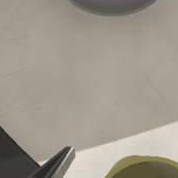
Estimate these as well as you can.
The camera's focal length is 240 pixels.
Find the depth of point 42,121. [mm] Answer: roughly 232 mm
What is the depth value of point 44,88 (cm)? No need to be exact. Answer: roughly 24 cm
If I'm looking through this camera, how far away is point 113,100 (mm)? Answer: roughly 229 mm
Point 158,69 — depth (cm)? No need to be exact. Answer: roughly 23 cm
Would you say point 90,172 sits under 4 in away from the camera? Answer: nope
